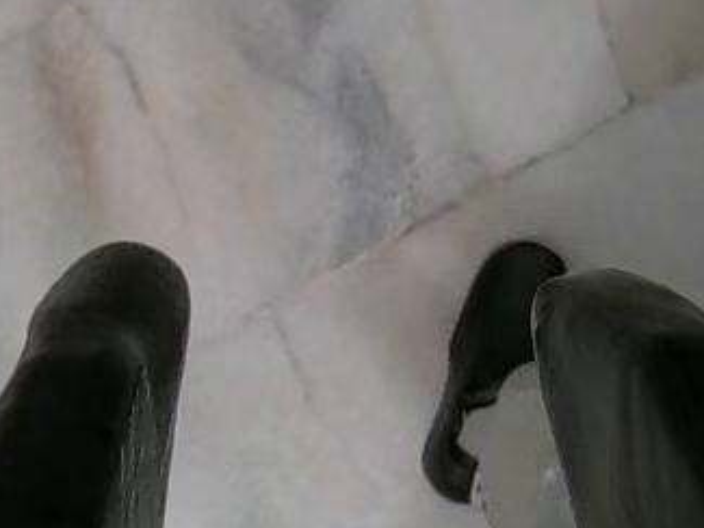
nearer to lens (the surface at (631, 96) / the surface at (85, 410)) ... surface at (85, 410)
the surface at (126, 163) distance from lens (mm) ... 653
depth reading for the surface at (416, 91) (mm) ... 644
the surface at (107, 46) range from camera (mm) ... 648
